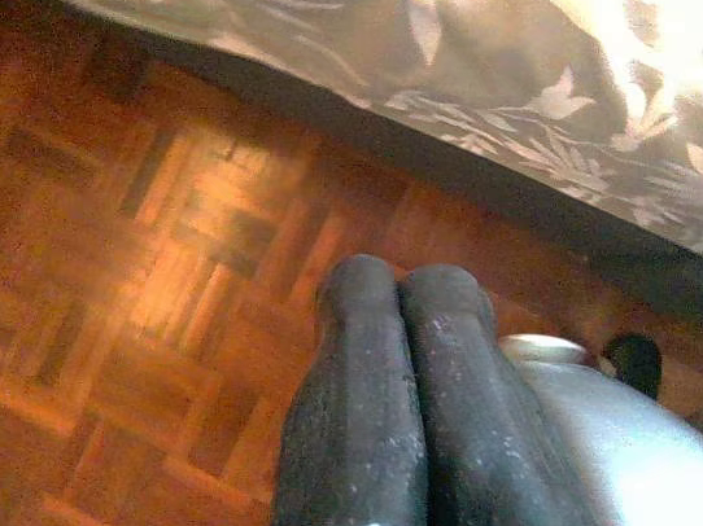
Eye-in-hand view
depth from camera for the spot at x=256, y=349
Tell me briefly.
Depth: 71.1 cm.
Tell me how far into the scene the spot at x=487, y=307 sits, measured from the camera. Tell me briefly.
I'd estimate 8.3 cm.
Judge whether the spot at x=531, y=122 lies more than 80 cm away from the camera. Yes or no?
no
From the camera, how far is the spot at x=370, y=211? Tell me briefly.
It's about 68.1 cm away.
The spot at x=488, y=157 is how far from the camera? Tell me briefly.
I'd say 39.8 cm.
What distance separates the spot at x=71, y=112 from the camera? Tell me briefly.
Roughly 72.3 cm.
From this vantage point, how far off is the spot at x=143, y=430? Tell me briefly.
Its depth is about 73.7 cm.
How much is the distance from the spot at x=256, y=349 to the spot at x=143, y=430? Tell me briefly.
It's about 20.5 cm.
